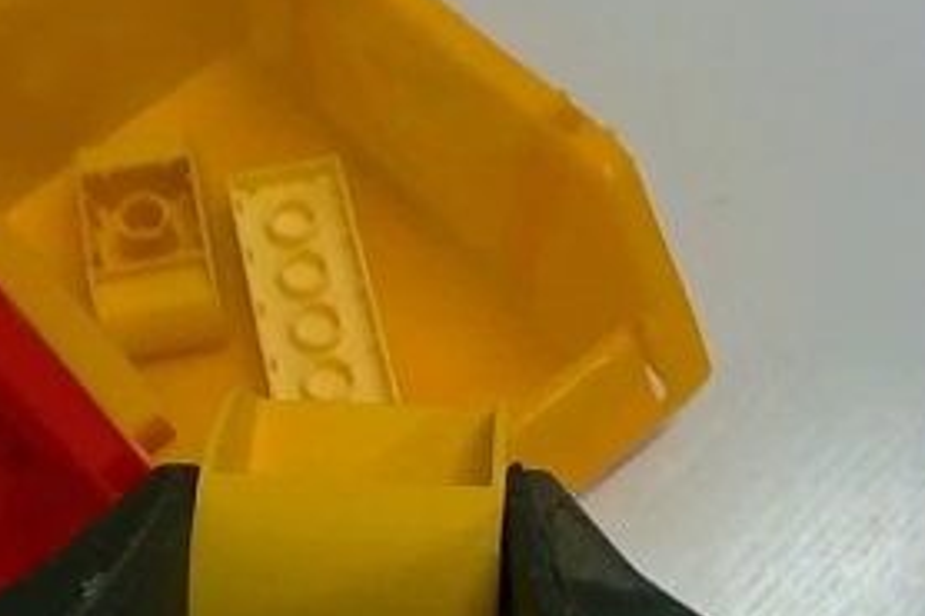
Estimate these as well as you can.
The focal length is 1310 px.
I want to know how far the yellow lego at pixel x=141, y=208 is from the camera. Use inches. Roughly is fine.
approximately 13 inches
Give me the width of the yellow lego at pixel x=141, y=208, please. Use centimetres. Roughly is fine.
approximately 3 centimetres
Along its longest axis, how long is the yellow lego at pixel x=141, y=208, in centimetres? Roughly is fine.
approximately 5 centimetres
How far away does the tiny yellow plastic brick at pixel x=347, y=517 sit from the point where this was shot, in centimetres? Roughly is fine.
approximately 13 centimetres
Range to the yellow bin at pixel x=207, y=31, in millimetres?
approximately 368 millimetres
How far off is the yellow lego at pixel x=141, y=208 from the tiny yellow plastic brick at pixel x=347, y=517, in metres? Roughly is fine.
approximately 0.23 metres
